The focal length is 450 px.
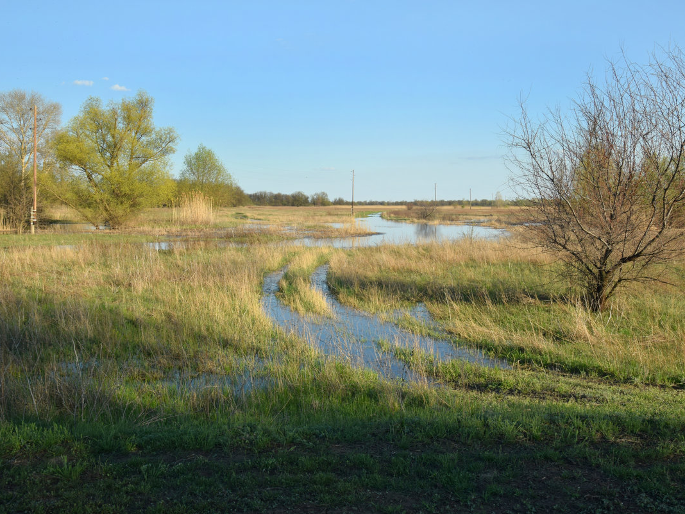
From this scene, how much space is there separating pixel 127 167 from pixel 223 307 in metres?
27.0

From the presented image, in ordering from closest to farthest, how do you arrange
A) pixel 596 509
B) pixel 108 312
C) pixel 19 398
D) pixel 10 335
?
1. pixel 596 509
2. pixel 19 398
3. pixel 10 335
4. pixel 108 312

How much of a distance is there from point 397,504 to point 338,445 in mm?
1129

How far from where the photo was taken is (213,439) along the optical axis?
14.2 ft

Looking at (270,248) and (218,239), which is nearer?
(270,248)

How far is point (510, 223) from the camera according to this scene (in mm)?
11613

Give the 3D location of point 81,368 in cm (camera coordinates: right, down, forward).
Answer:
(-413, 176, 711)

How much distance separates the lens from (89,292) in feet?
38.7

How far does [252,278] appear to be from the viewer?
15.0m

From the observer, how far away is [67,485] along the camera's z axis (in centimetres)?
346

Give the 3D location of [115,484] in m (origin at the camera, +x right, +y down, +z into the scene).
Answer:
(-1.76, 1.76, 3.47)

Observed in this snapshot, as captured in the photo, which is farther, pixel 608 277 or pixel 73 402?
pixel 608 277

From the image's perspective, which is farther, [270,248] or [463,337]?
[270,248]

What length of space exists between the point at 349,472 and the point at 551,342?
631cm

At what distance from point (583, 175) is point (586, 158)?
1.21 feet

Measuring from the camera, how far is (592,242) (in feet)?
32.3

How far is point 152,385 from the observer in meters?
6.34

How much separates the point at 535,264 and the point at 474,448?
14.9 metres

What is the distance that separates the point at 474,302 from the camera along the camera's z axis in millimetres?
12099

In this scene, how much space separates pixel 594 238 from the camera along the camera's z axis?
9.85 m

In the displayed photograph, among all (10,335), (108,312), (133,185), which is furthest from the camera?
(133,185)

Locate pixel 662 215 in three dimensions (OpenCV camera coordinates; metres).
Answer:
(6.31, -0.82, 8.94)

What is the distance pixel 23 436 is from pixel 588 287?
432 inches
